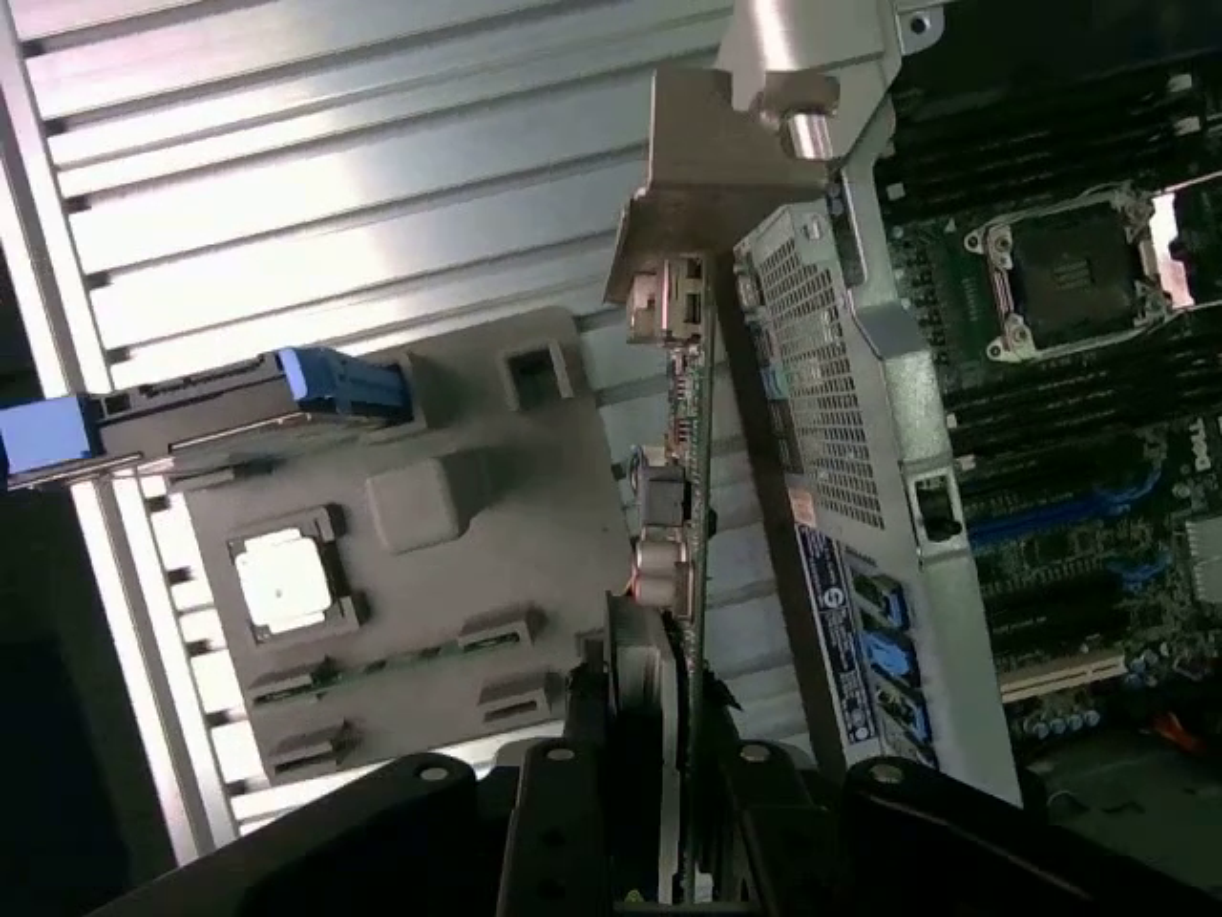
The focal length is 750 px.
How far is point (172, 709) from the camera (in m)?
0.40
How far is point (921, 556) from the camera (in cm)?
23.4
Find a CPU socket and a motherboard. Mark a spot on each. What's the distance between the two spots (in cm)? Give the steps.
CPU socket: at (1075, 262), depth ≈ 37.6 cm
Motherboard: at (1054, 220), depth ≈ 37.5 cm
Difference in the image plane ≈ 2.4 cm
Depth difference = 37.6 − 37.5 = 0.1 cm
Distance = √(difference in the image plane² + depth difference²) = √(2.4² + 0.1²) = 2.4 cm
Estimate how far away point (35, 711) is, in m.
1.24
